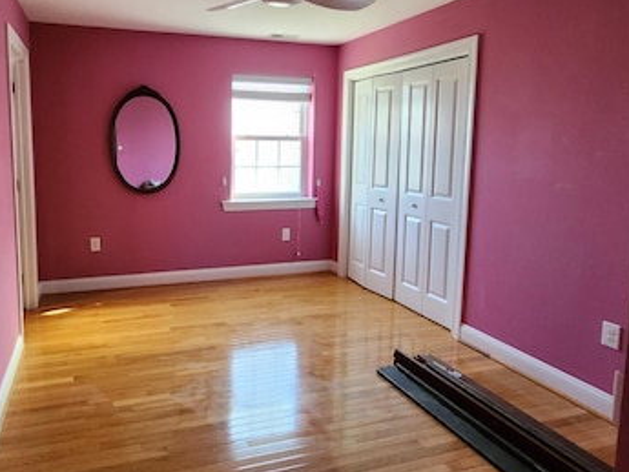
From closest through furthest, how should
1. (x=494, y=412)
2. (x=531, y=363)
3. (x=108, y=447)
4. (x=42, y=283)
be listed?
(x=108, y=447) → (x=494, y=412) → (x=531, y=363) → (x=42, y=283)

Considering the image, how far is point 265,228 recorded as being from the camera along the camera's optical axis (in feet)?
15.9

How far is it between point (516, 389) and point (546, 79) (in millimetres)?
1761

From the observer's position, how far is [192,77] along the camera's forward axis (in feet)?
13.7

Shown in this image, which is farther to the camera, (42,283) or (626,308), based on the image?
(42,283)

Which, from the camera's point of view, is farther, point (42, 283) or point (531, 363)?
point (42, 283)

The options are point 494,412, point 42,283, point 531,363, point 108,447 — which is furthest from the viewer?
point 42,283

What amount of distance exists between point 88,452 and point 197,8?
9.50 ft

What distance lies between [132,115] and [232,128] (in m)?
0.97

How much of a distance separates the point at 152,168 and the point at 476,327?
2.89 m

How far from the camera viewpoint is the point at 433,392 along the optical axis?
2.86 metres

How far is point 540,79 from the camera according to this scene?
2977 millimetres

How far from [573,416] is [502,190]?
130 cm

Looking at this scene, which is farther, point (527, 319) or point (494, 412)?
point (527, 319)

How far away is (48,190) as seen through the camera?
12.4 feet

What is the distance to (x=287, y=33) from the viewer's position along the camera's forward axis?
13.7 feet

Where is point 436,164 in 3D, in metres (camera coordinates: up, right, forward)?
(0.55, 0.86, 3.76)

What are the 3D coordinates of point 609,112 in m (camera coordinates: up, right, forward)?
(0.64, 1.42, 2.67)

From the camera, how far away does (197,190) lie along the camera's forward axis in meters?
4.44

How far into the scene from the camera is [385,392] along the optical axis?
2827mm

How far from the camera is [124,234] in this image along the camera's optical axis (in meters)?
4.19

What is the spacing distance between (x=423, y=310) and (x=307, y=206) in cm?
159

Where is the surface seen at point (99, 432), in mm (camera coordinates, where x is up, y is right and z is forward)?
(-924, -1027, 2191)
